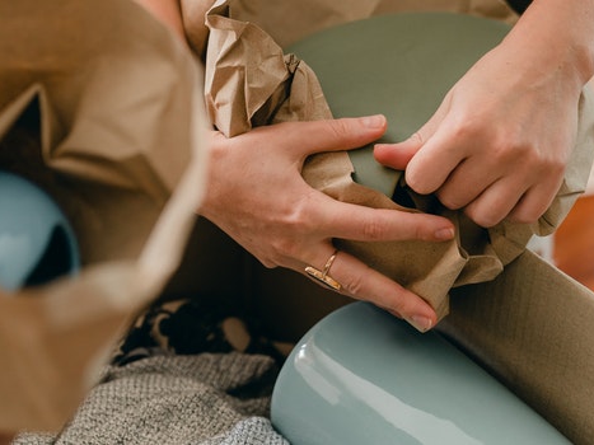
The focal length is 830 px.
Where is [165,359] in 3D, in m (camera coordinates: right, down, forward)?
(-0.12, 0.13, 0.76)

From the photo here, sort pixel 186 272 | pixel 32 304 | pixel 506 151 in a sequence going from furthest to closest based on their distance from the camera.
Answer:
pixel 186 272 → pixel 506 151 → pixel 32 304

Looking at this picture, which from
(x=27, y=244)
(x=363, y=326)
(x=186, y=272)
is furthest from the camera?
(x=186, y=272)

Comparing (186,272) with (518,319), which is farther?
(186,272)

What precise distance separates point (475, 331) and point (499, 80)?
0.72 feet

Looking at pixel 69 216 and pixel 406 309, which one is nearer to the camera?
pixel 69 216

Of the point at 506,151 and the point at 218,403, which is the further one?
the point at 218,403

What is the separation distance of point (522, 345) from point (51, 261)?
42 centimetres

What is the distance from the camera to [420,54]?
624mm

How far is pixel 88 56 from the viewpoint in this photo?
0.36 metres

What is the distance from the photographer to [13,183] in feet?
1.20

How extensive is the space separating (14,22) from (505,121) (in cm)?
33

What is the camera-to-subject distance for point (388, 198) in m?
0.57

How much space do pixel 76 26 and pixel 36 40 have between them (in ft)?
0.07

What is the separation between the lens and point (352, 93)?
616 mm

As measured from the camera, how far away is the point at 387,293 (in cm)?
58

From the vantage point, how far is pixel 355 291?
1.97ft

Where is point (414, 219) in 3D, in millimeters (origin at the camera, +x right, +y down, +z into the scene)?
(77, -2, 556)

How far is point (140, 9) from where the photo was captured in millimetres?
340

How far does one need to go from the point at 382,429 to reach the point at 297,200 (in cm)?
17

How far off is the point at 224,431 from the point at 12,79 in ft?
1.25

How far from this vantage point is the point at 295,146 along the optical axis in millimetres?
582

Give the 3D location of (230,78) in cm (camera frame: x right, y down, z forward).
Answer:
(-5, -10, 57)
